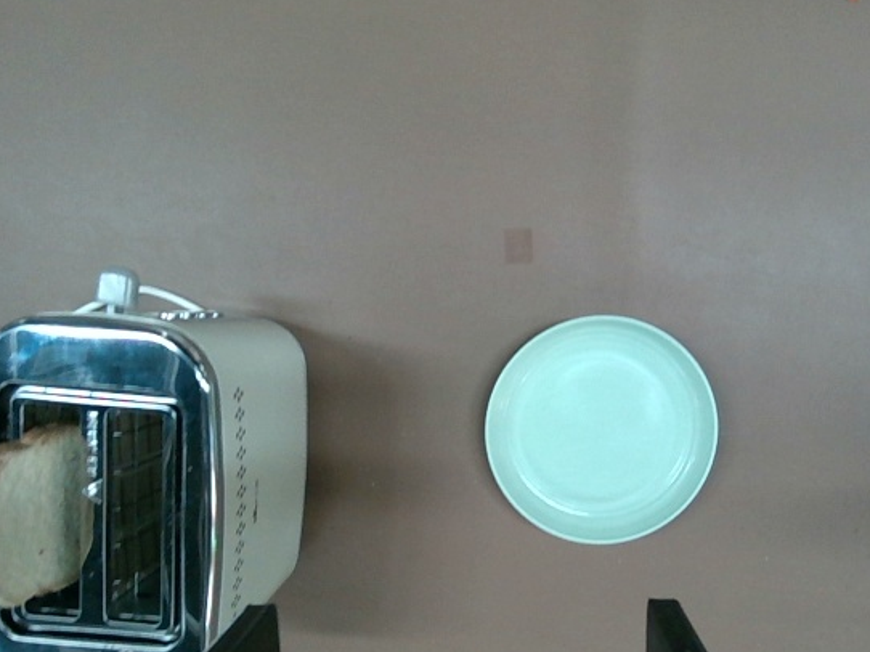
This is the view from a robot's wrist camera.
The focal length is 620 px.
If something struck the toaster on its left as seen in the photo, would the toaster move toward the middle or the edge of the frame? Answer: the middle
To extend this photo's scene beyond the gripper, continuing away from the toaster, should I add canvas on the left or right edge? Answer: right
To set a sponge in the same half of the image as the pale mint-green plate at pixel column 602, row 415, should the robot put it in the left or right half? Answer: right
